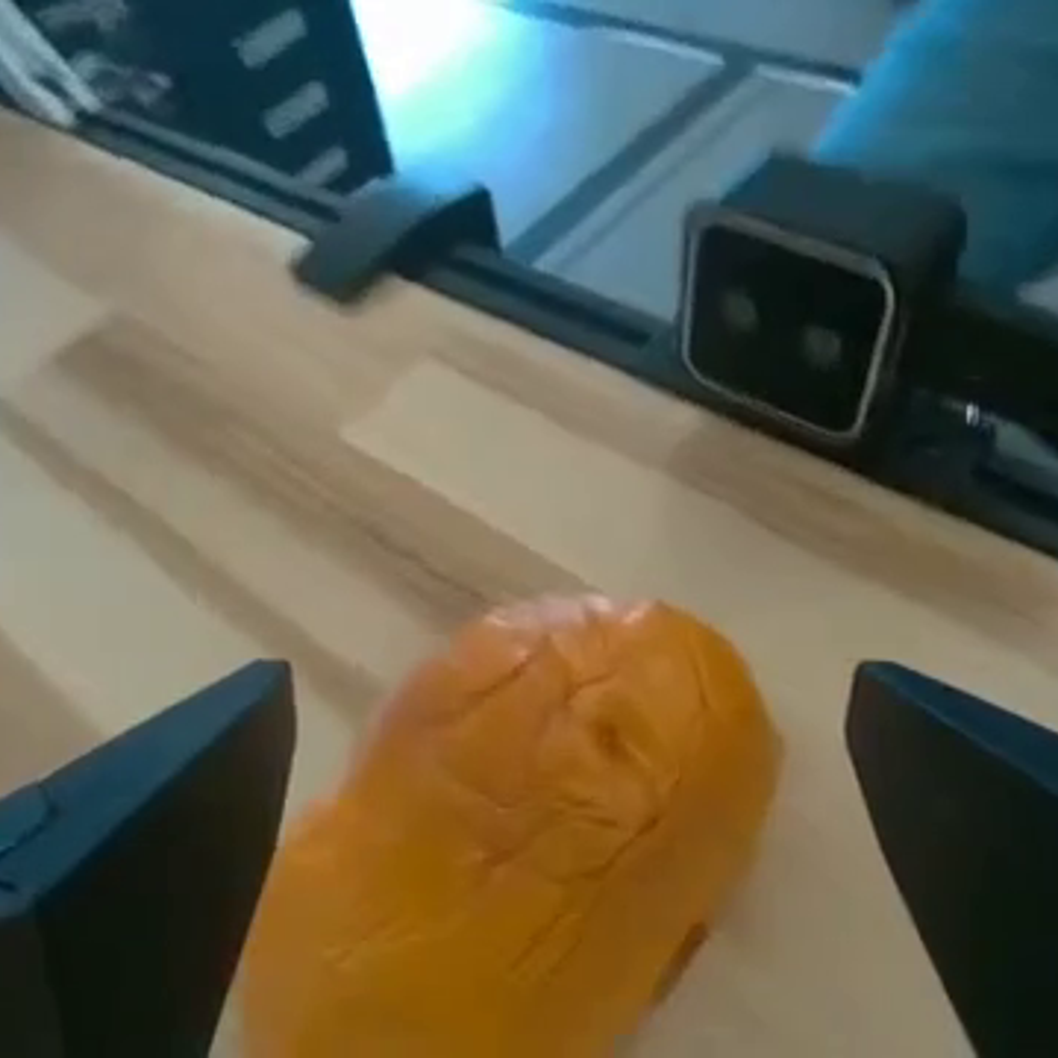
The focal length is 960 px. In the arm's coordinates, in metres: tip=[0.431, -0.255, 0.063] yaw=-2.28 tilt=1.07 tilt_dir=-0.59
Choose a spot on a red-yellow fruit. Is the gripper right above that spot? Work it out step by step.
Red-yellow fruit: at (512, 868)
Spot straight below the gripper: (617, 797)
Error right in the image ≈ -0.015 m
Error up in the image ≈ -0.007 m
Image right, in the arm's axes = (cos(yaw), sin(yaw)) = (cos(-2.28), sin(-2.28)) = (-0.651, -0.759)
Image up, in the arm's axes = (-sin(yaw), cos(yaw)) = (0.759, -0.651)
Move = error right · image right + error up · image up = -0.015 · (-0.651, -0.759) + (-0.007) · (0.759, -0.651) = (0.004, 0.016) m
Goal = tip + move = (0.431, -0.255) + (0.004, 0.016) = (0.435, -0.239) m
Distance to move = √(0.004² + 0.016²) = 0.016 m
Lined up (within 0.02 m)? 0.016 < 0.02, so yes
